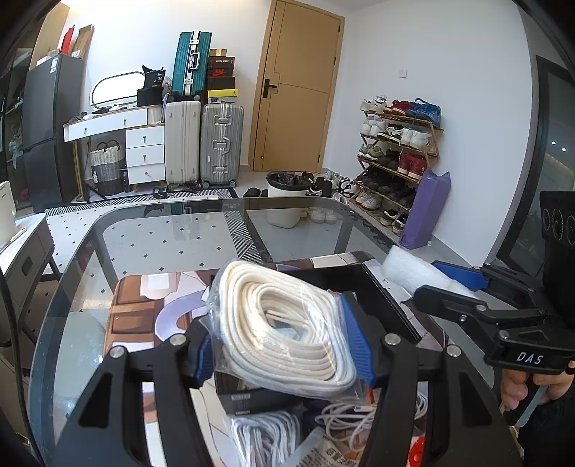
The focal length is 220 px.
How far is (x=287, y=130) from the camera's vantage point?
2271mm

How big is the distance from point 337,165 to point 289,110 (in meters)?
0.836

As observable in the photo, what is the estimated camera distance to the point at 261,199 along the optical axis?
0.596 metres

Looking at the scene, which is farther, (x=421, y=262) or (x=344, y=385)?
(x=421, y=262)

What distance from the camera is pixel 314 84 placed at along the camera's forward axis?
6.707 ft

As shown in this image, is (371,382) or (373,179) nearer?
(371,382)

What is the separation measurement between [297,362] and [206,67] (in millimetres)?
2013

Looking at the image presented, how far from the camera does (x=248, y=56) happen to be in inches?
64.26

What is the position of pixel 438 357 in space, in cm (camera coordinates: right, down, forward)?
(6.3, 4.9, 6.5)

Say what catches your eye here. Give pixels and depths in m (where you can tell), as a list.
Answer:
- black bin (381, 298): 0.214 m
- red packet (417, 453)
- glass table (162, 230)

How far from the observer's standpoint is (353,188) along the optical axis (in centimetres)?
197.3

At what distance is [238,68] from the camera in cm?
167.5

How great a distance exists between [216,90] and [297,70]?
3.314ft

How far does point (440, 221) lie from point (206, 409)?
5.723 feet

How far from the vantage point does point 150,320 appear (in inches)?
8.53

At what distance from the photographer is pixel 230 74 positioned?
1469 millimetres

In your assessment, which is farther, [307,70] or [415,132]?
[307,70]

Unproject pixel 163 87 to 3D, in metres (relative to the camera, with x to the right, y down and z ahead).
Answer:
(-1.009, -1.243, 1.288)
